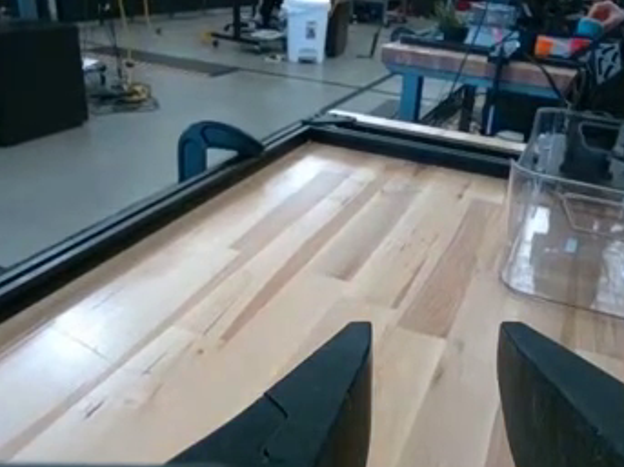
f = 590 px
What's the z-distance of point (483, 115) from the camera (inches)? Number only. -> 70.8
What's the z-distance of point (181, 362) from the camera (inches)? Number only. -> 15.0
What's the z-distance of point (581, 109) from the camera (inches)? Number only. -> 25.7
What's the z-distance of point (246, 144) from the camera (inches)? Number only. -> 27.0
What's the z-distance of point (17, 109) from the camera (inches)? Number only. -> 126.1
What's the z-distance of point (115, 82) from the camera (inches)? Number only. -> 160.7
